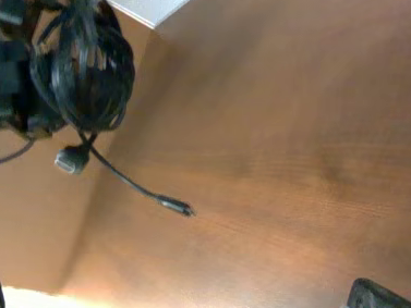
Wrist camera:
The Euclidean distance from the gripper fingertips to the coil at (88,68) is 20.1 centimeters.
